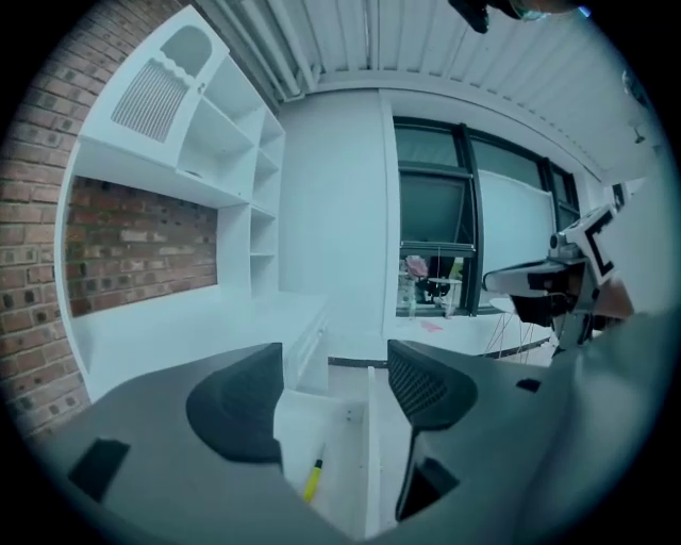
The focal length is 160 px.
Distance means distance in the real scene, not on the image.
> How far apart, point to point, are the point at (403,128) and the point at (335,360)?
~2.52 meters.
> Guess how far the point at (199,188) is from the lens.
~0.46 meters.
> i need the depth for the point at (261,179)
~0.92 meters.
> What distance separates the point at (335,360) from the camera?
~1.32 meters.
> Figure out the depth difference between the point at (436,157) and the closer point at (372,150)
~0.25 meters.
> Looking at this photo, what's the depth of the point at (403,128)?
~1.39 meters.
> Range to the point at (342,244)?
~1.22 meters.
> how far is the point at (372,150) from the point at (342,244) in real life
~0.84 meters.
